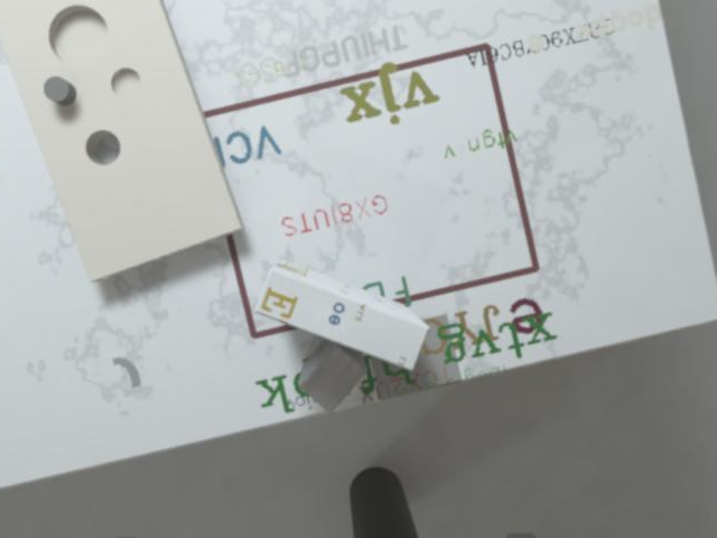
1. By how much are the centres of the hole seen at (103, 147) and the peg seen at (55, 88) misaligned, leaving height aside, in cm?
about 3 cm
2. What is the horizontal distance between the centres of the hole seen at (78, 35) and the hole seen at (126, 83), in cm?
about 3 cm
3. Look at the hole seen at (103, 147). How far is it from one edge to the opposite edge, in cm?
about 2 cm
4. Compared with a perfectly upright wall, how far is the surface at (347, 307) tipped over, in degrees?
about 90°
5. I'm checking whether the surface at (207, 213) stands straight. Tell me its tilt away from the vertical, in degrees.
about 90°
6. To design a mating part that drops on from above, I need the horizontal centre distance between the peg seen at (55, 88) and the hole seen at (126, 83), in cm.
about 3 cm
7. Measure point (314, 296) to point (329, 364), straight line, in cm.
about 5 cm
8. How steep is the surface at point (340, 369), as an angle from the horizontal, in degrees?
about 0°
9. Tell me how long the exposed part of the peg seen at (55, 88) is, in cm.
about 1 cm
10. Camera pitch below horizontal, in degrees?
about 86°
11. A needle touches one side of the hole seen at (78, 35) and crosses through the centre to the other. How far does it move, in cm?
about 3 cm
